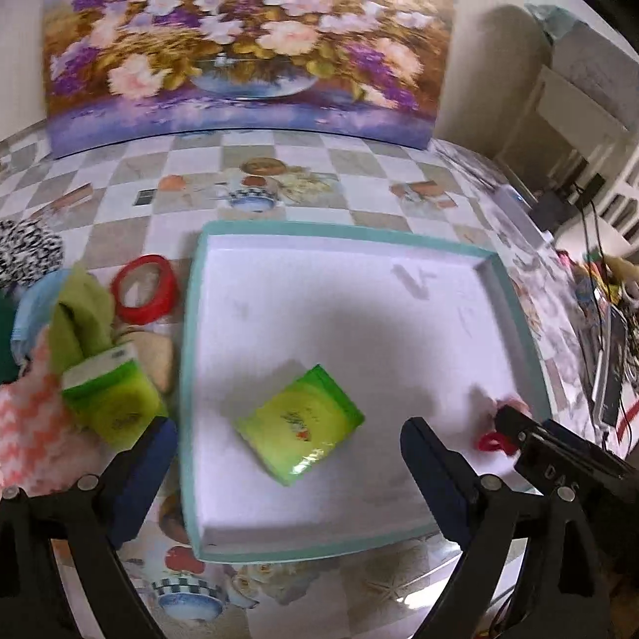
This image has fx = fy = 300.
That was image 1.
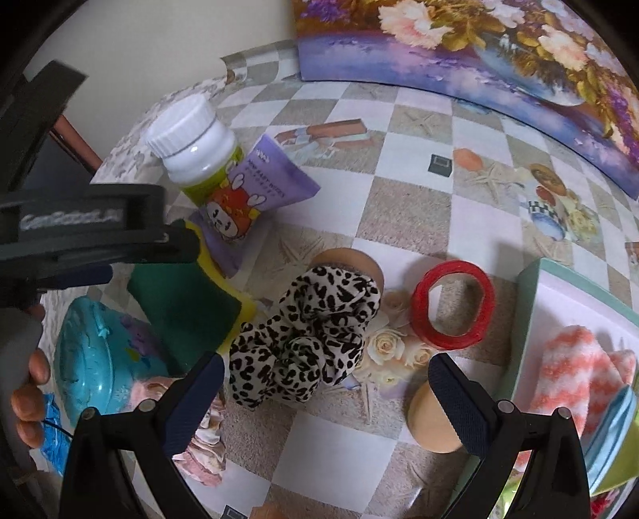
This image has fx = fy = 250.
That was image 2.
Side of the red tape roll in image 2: right.
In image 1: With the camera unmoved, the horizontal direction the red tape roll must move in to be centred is right.
